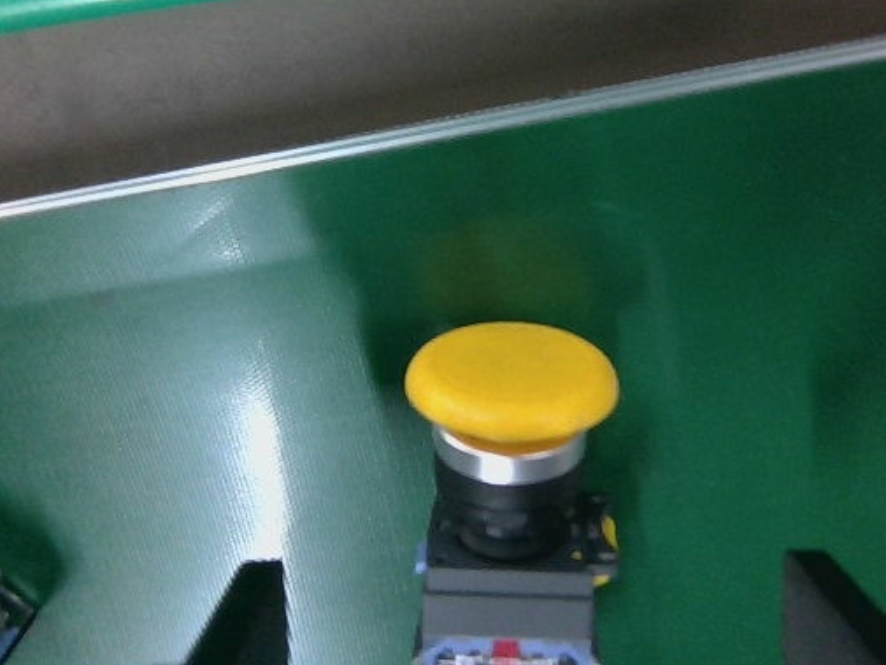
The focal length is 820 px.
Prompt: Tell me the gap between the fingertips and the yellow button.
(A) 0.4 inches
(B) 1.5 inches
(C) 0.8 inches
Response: (B) 1.5 inches

